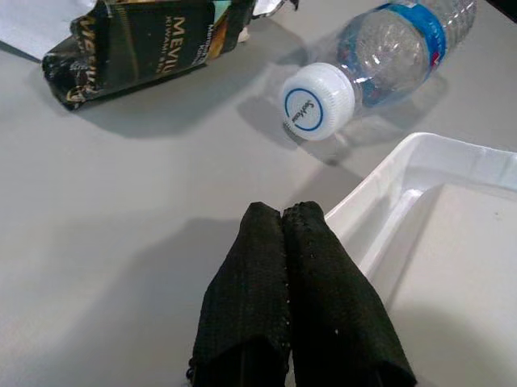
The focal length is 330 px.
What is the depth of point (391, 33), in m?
0.158
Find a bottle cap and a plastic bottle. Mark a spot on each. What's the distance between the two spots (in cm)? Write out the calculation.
Bottle cap: at (317, 96), depth ≈ 14.7 cm
Plastic bottle: at (388, 50), depth ≈ 16.0 cm
Gap in the image plane ≈ 4.7 cm
Depth gap = 16.0 - 14.7 = 1.3 cm
Straight-line distance = sqrt(gap in the image plane^2 + depth gap^2) = sqrt(4.7^2 + 1.3^2) = 4.9 cm
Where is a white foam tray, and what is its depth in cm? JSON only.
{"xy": [428, 226], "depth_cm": 14.1}
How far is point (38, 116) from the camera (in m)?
0.121
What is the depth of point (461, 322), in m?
0.100
